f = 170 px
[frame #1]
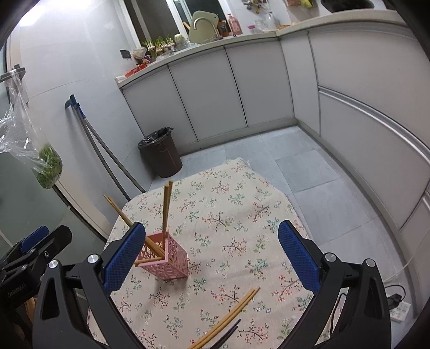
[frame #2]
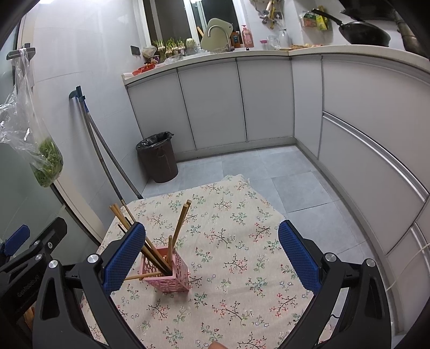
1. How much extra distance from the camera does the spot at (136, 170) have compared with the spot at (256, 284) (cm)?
~78.4 cm.
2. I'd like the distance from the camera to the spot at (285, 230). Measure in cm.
~9.1 cm.
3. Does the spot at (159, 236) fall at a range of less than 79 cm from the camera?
Yes.
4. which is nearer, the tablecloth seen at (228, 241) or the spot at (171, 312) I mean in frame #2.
The spot at (171, 312).
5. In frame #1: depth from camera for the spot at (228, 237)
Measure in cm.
~37.4 cm.
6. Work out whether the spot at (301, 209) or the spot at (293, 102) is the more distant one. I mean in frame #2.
The spot at (293, 102).
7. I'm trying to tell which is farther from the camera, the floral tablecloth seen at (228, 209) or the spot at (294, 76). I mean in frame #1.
The spot at (294, 76).
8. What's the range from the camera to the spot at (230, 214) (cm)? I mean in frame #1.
~41.2 cm.
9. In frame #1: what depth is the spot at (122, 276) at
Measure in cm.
~6.9 cm.
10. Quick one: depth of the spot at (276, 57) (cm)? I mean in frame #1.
~87.2 cm.
